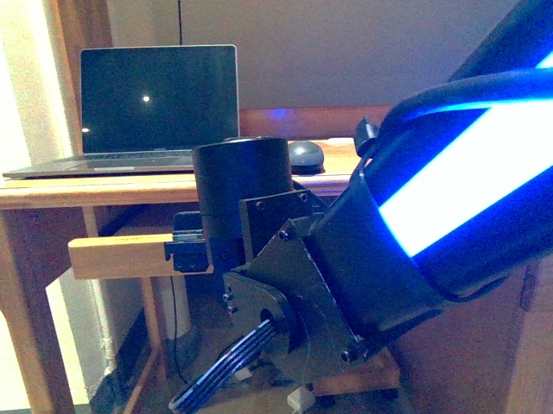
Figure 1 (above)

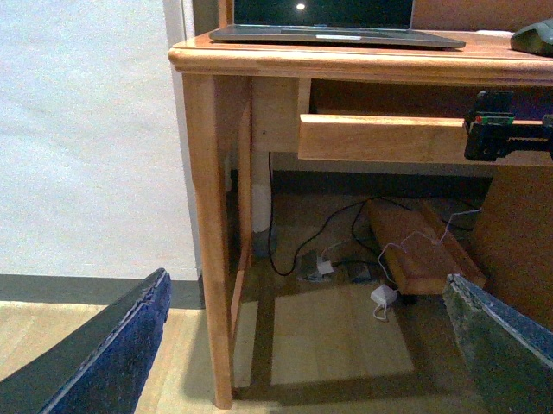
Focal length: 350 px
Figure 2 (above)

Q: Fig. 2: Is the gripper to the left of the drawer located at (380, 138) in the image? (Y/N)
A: Y.
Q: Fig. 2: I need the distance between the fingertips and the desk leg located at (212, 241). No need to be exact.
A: 16 inches.
